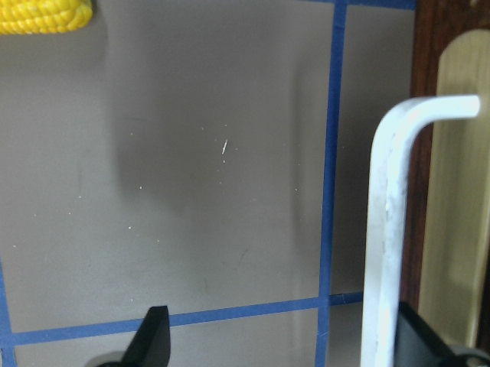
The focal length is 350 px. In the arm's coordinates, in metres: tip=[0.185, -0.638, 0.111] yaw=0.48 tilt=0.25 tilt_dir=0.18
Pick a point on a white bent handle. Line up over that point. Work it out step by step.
White bent handle: pixel (383, 230)
Where the gripper would land: (227, 232)
Offset right in the picture ~ 0.031 m
Offset up in the picture ~ 0.045 m
Picture right, in the arm's axes = (cos(yaw), sin(yaw)) = (cos(0.48), sin(0.48)) = (0.887, 0.462)
Picture up, in the arm's axes = (-sin(yaw), cos(yaw)) = (-0.462, 0.887)
Move = offset right * picture right + offset up * picture up = 0.031 * (0.887, 0.462) + 0.045 * (-0.462, 0.887) = (0.007, 0.054) m
New position = tip + move = (0.185, -0.638) + (0.007, 0.054) = (0.192, -0.584) m
Length of the move = sqrt(0.007**2 + 0.054**2) = 0.054 m
Lined up before moving (within 0.02 m)? 0.054 >= 0.02, so no
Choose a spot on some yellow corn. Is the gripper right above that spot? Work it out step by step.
Yellow corn: pixel (42, 15)
Where the gripper would land: (227, 232)
Offset right in the picture ~ -0.101 m
Offset up in the picture ~ 0.140 m
Picture right, in the arm's axes = (cos(yaw), sin(yaw)) = (cos(0.48), sin(0.48)) = (0.887, 0.462)
Picture up, in the arm's axes = (-sin(yaw), cos(yaw)) = (-0.462, 0.887)
Move = offset right * picture right + offset up * picture up = -0.101 * (0.887, 0.462) + 0.140 * (-0.462, 0.887) = (-0.154, 0.078) m
New position = tip + move = (0.185, -0.638) + (-0.154, 0.078) = (0.031, -0.560) m
Length of the move = sqrt((-0.154)**2 + 0.078**2) = 0.173 m
Lined up (within 0.02 m)? 0.173 >= 0.02, so no
